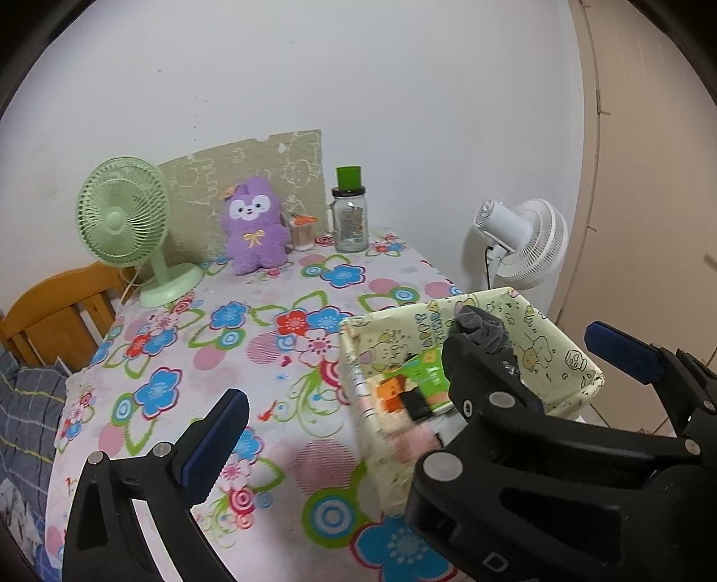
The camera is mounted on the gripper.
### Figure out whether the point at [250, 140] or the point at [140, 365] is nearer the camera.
Closer: the point at [140, 365]

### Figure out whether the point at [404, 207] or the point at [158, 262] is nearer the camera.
Closer: the point at [158, 262]

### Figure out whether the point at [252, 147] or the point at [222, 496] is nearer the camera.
Closer: the point at [222, 496]

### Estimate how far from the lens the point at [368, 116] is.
The camera is 55.2 centimetres from the point at [368, 116].

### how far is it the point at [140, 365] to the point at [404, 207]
About 71.8 centimetres apart.

